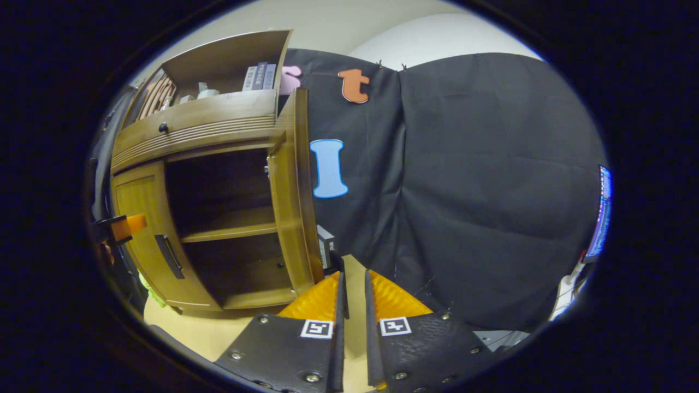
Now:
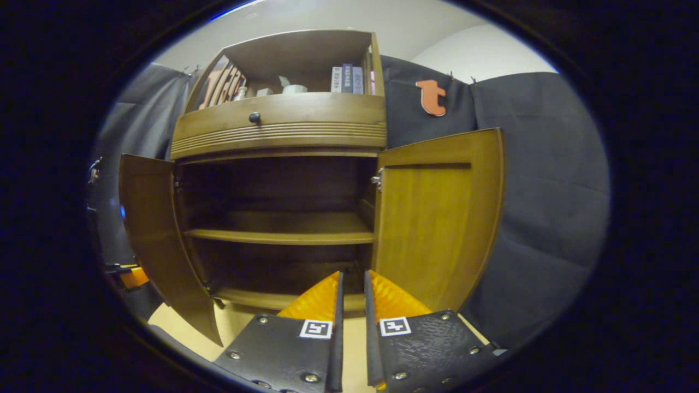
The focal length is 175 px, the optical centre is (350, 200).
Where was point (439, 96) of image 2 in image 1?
[362, 84]
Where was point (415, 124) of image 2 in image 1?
[335, 113]
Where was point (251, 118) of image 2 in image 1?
[160, 127]
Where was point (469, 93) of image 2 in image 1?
[397, 78]
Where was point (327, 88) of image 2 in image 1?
[240, 88]
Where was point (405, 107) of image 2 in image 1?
[325, 98]
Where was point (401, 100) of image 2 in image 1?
[321, 91]
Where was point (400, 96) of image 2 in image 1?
[320, 87]
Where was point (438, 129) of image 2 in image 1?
[359, 115]
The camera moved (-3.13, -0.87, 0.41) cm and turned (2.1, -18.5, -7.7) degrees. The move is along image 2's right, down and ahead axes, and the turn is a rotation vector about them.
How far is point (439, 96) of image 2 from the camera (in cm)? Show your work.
Same point in image 1: (362, 84)
Lens distortion: too large to triangulate
Estimated depth ≈ 27.1 cm
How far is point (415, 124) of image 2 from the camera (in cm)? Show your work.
Same point in image 1: (335, 113)
Lens distortion: too large to triangulate
Estimated depth ≈ 26.9 cm
